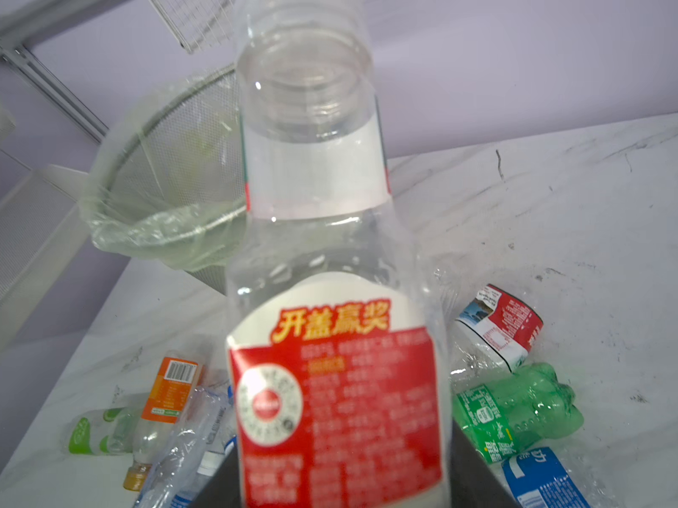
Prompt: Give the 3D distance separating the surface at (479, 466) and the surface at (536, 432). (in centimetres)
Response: 27.1 centimeters

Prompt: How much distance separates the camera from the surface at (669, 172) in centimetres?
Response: 38.5 centimeters

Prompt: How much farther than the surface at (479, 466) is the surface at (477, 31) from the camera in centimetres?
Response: 35.1 centimeters

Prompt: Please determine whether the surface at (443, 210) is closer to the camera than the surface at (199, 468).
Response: no

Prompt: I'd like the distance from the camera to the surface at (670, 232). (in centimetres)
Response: 34.7 centimeters

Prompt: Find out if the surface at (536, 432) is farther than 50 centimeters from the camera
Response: no

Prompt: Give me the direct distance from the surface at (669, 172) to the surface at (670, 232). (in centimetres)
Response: 10.2 centimeters

